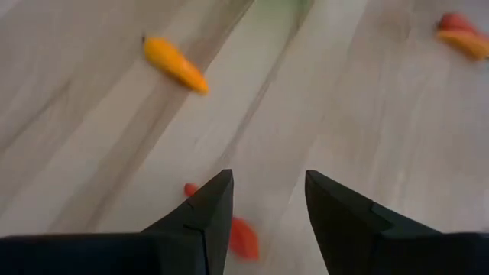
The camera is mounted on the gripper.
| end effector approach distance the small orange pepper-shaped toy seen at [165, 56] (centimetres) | 8 |
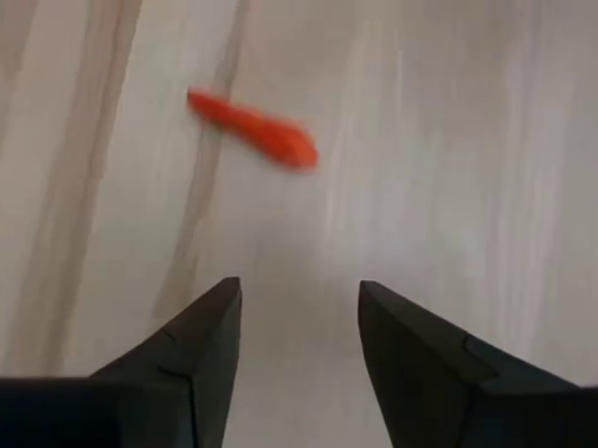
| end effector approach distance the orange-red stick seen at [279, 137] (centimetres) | 7 |
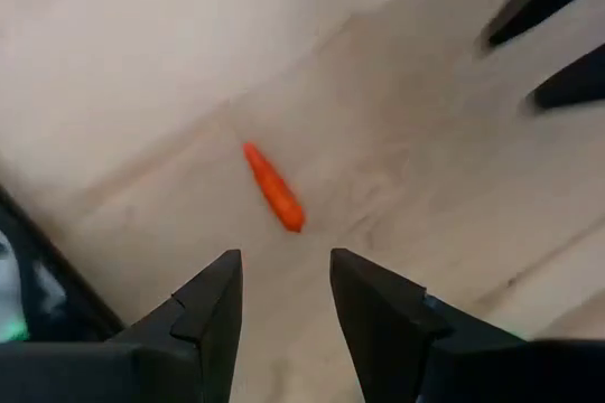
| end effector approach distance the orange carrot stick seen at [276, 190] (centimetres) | 10 |
